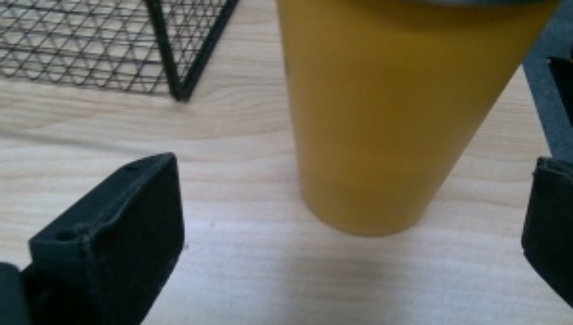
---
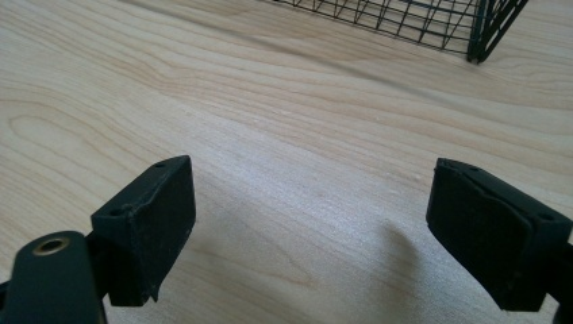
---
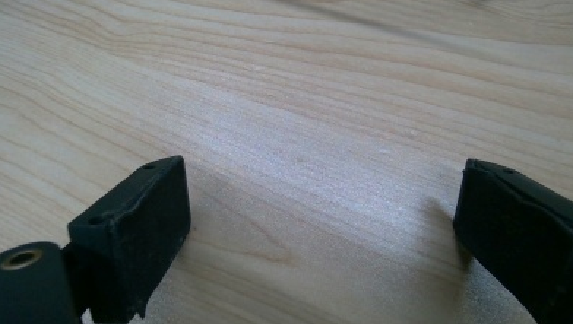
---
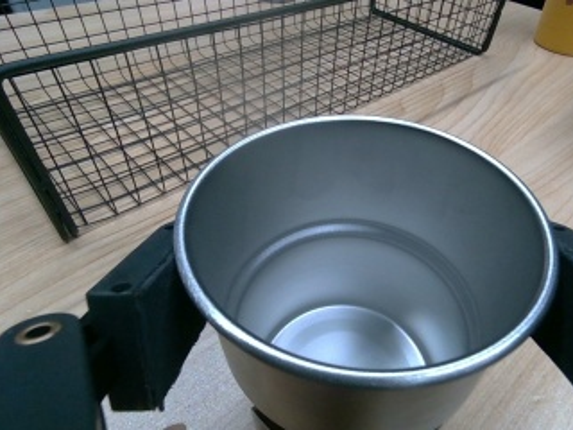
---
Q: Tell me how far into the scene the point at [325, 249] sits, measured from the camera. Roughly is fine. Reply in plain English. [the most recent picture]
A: In camera coordinates, the point at [325, 249] has a depth of 121 mm.
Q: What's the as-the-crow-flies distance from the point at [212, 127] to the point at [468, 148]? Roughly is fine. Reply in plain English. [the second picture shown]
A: The straight-line distance between the point at [212, 127] and the point at [468, 148] is 116 mm.
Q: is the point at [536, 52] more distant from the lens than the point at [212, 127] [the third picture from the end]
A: Yep
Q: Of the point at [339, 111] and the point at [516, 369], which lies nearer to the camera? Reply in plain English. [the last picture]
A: Checking the point at [339, 111] against the point at [516, 369], the one with less depth is the point at [516, 369].
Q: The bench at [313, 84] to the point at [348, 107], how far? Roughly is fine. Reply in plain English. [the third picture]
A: Straight-line distance, the bench at [313, 84] to the point at [348, 107]: 17 mm.
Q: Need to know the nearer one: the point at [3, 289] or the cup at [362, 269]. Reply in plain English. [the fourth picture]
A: The point at [3, 289] and the cup at [362, 269] differ in depth, and the closer of them is the cup at [362, 269].
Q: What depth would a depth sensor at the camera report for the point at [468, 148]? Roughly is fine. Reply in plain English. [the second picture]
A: In camera coordinates, the point at [468, 148] has a depth of 131 mm.
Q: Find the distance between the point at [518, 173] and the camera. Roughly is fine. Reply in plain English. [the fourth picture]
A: The picture puts the point at [518, 173] at a depth of 228 mm.
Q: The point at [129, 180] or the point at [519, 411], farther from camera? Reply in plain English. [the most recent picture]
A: Of the point at [129, 180] and the point at [519, 411], the more remote from the camera is the point at [129, 180].
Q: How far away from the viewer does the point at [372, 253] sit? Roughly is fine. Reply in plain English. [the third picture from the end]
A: The z-distance from the camera to the point at [372, 253] is 106 mm.
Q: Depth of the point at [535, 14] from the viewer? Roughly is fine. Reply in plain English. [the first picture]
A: The z-distance from the camera to the point at [535, 14] is 84 mm.
